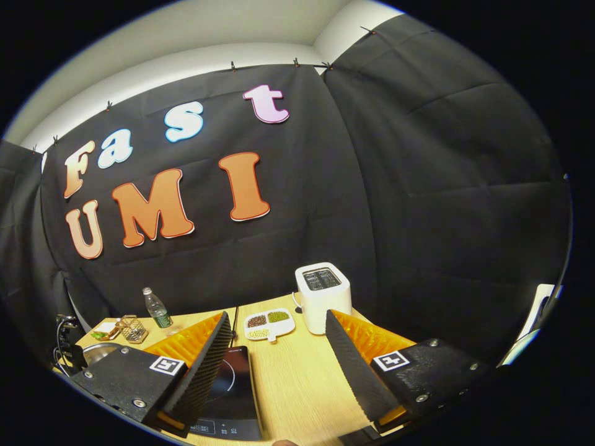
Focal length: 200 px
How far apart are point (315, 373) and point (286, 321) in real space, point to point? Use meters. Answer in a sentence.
Between point (315, 373) and point (286, 321), the distance is 0.243 m.
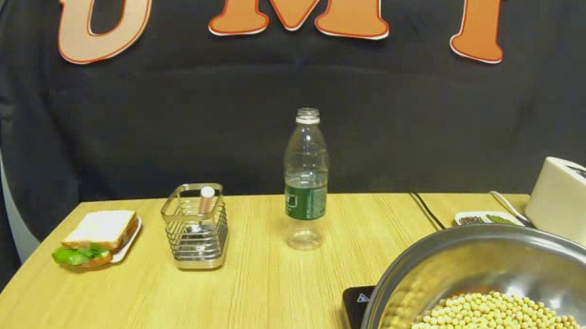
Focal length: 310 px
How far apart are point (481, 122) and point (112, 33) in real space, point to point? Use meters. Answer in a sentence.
Between point (481, 122) and point (112, 33), the distance is 0.905 m.
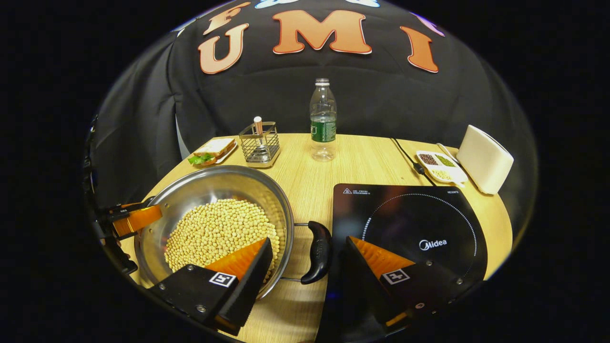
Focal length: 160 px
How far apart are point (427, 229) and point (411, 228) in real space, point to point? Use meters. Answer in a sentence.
Between point (427, 229) and point (411, 228), the distance is 0.027 m.
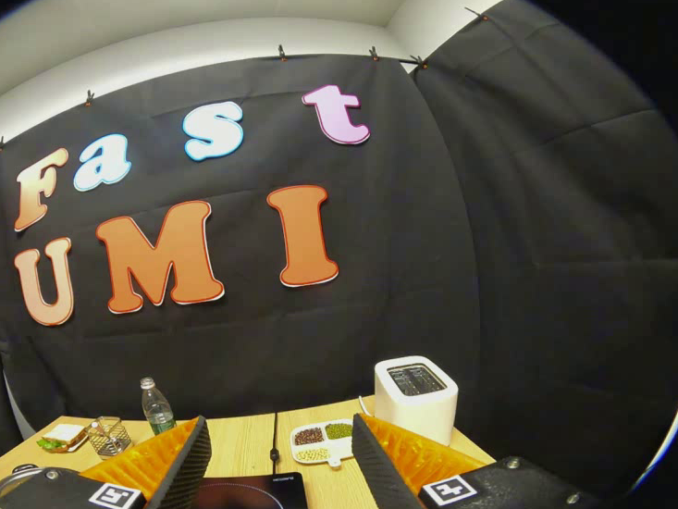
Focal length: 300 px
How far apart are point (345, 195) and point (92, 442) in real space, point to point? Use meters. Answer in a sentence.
Between point (345, 195) and point (92, 442), the distance is 1.027 m.
